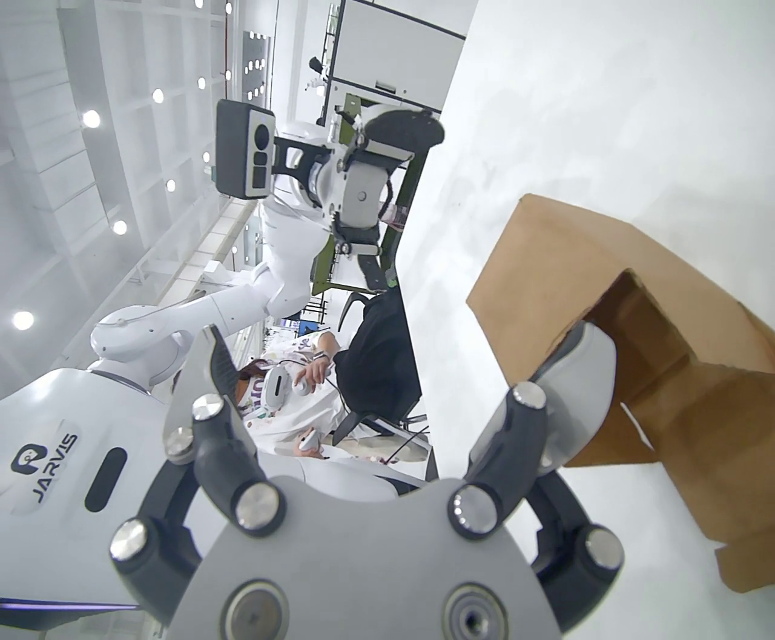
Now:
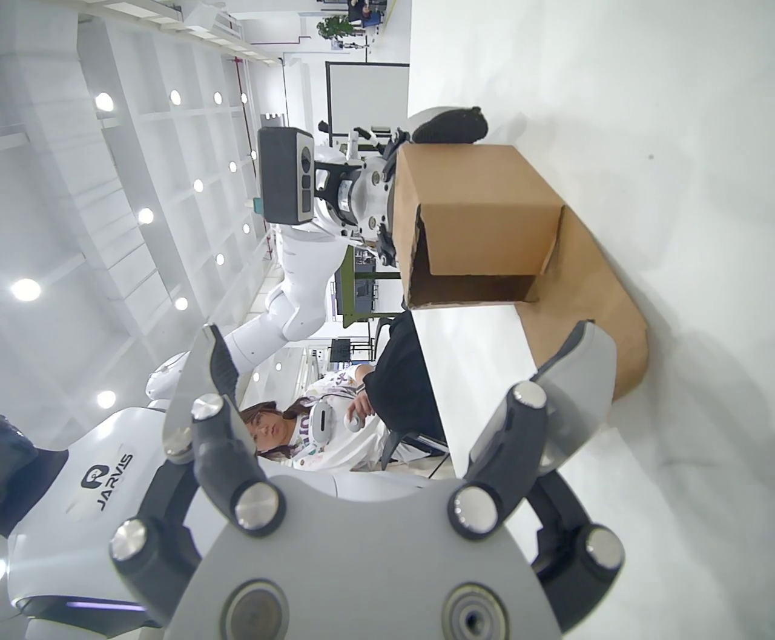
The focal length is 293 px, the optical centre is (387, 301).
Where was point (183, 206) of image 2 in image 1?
[137, 116]
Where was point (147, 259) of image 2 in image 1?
[86, 169]
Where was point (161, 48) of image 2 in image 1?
out of view
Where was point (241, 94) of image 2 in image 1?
[226, 3]
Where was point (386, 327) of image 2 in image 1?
[359, 304]
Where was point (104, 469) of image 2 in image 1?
[41, 450]
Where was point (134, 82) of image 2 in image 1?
out of view
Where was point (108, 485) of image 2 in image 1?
[46, 471]
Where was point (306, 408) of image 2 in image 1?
[262, 371]
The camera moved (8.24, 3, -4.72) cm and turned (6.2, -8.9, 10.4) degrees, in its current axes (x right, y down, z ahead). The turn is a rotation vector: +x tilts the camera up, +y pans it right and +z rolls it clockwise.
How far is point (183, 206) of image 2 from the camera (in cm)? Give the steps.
In image 1: (137, 116)
Lens distortion: too large to triangulate
Depth: about 471.0 cm
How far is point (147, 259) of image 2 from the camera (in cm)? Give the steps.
In image 1: (86, 169)
Lens distortion: too large to triangulate
Depth: about 434.7 cm
